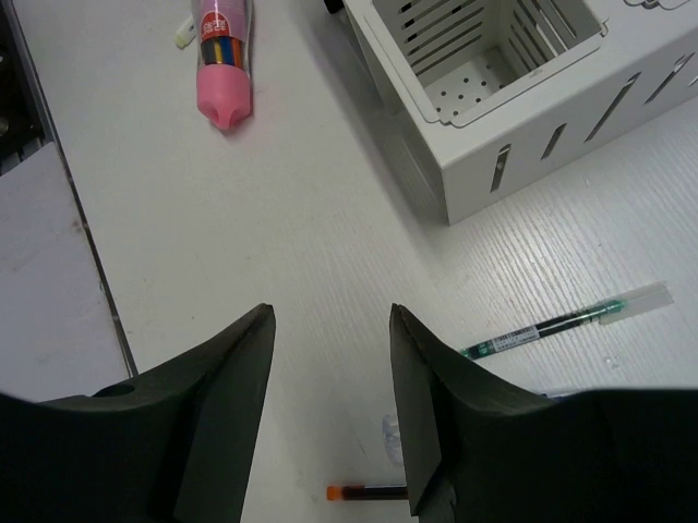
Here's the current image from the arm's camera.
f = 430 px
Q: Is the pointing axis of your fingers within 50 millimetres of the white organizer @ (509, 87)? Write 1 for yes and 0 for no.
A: 0
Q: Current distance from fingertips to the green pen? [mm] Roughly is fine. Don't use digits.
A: Two hundred thirty-two millimetres
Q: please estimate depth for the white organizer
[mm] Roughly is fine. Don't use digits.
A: One hundred eighty-two millimetres
